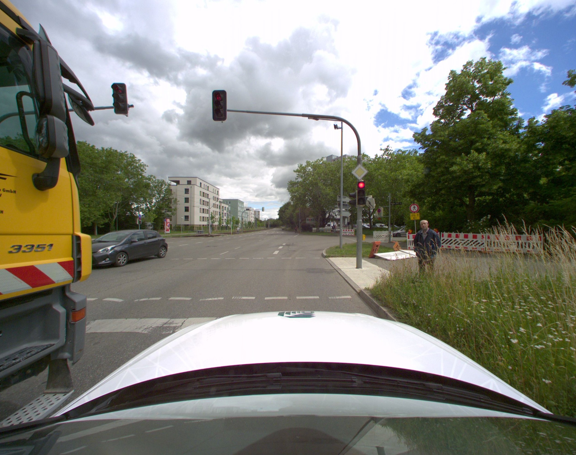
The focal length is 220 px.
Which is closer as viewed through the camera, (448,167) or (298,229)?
(448,167)

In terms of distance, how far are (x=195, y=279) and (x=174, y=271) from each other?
170 cm

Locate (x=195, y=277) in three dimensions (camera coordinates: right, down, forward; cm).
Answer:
(-292, 156, 714)

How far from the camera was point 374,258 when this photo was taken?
10.5m

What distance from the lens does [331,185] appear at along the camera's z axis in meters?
44.9

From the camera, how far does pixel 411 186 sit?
15529 mm

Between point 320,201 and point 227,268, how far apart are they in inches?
1578

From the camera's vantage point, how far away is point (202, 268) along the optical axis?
856 centimetres

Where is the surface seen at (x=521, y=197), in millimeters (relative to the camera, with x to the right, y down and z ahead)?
(15166, -1935, 14136)

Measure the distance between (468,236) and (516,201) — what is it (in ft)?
16.1

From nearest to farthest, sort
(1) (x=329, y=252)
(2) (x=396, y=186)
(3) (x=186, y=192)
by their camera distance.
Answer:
1. (1) (x=329, y=252)
2. (2) (x=396, y=186)
3. (3) (x=186, y=192)

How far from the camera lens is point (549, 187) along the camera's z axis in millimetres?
11376

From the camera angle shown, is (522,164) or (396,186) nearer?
(522,164)

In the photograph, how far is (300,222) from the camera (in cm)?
5133

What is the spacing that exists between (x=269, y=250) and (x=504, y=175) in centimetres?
1438

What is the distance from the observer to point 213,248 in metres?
16.8

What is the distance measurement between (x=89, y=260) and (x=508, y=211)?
58.5ft

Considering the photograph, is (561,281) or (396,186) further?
(396,186)

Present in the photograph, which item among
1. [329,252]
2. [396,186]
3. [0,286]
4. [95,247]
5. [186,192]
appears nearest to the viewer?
[0,286]

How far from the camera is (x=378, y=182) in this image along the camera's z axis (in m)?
33.8

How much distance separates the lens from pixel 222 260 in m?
10.6

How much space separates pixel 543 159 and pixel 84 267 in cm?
1734

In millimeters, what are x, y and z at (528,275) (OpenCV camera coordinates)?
(3807, 744, 3439)
